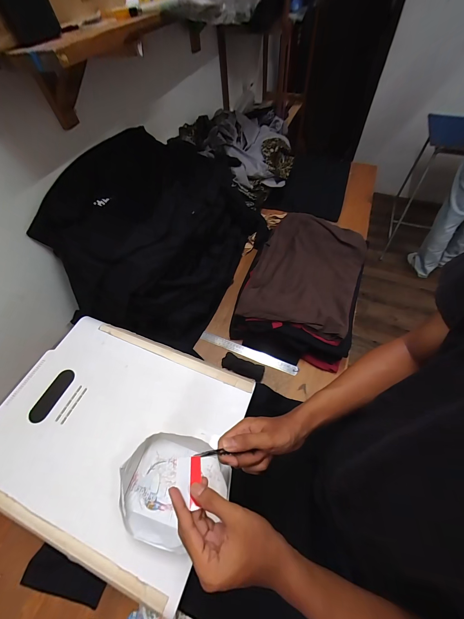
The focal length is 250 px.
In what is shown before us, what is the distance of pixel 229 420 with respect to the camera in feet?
1.75

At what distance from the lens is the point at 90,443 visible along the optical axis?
0.52 meters

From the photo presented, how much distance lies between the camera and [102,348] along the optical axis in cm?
63.1

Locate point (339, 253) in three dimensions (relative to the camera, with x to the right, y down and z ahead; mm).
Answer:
(391, -204, 907)

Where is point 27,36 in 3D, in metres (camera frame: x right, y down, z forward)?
(-0.349, -0.466, 0.428)

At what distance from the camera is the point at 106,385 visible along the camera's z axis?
58.0 cm

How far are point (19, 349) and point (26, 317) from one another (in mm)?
99

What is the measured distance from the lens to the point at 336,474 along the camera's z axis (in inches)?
14.79

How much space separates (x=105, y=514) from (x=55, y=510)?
0.300ft

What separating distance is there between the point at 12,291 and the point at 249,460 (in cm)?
80.6

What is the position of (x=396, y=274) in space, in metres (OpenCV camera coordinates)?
(1.279, -0.272, 1.944)

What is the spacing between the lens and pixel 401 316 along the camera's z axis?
68.29 inches

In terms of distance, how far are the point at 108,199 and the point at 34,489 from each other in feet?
2.23

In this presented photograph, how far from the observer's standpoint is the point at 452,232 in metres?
1.64

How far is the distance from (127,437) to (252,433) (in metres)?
0.31

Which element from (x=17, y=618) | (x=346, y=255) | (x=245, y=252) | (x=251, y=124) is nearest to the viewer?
(x=17, y=618)

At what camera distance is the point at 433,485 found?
31.9 centimetres

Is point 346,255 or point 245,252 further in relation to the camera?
point 245,252

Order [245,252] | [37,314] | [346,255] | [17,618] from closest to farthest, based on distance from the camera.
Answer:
[17,618] < [37,314] < [346,255] < [245,252]

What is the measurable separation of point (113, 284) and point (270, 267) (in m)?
0.49

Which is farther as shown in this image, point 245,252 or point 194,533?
point 245,252

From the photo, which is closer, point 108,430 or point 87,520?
point 87,520

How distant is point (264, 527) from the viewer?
29.1cm
